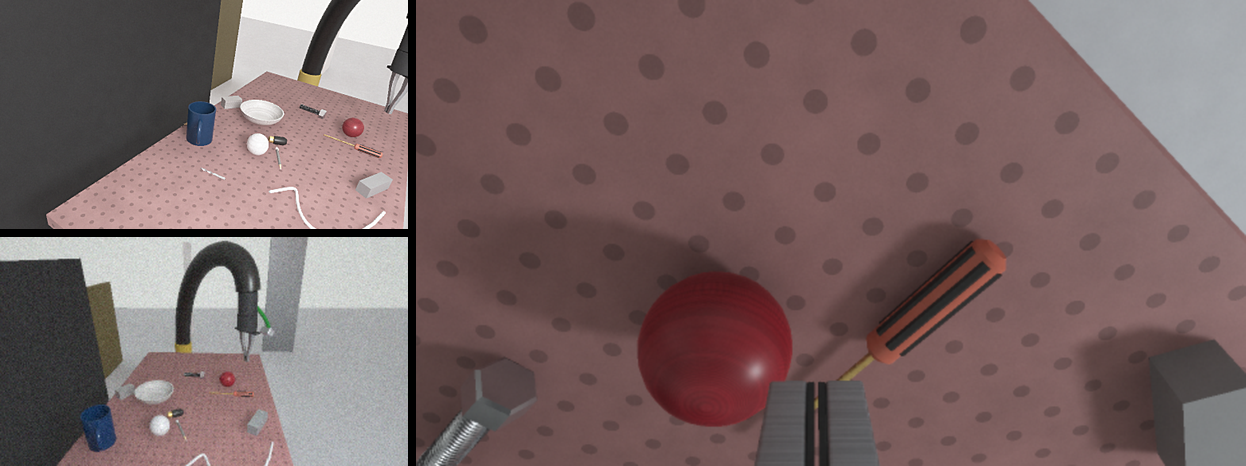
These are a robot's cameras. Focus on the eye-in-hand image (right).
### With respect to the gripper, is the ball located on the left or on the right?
left

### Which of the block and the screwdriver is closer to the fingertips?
the screwdriver

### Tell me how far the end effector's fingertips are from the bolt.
18.0 cm

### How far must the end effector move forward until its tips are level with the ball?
4.9 cm

